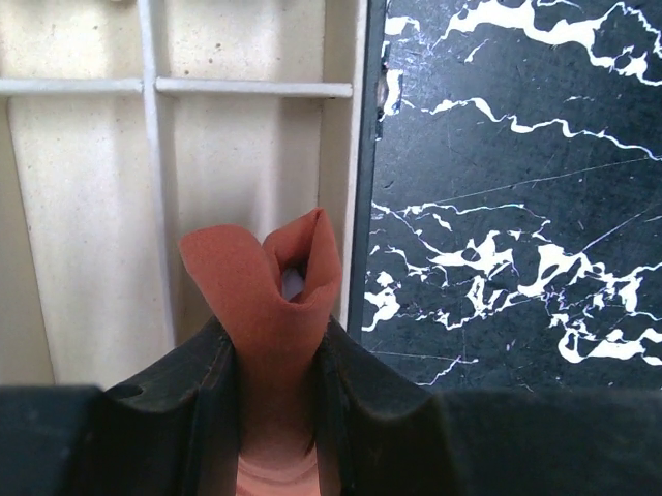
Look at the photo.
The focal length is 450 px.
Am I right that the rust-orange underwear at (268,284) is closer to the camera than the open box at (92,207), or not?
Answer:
Yes
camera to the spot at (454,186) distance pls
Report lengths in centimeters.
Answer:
20.0
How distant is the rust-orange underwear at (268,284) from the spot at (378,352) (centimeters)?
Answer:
12.3
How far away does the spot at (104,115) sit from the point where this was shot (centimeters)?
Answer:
15.5
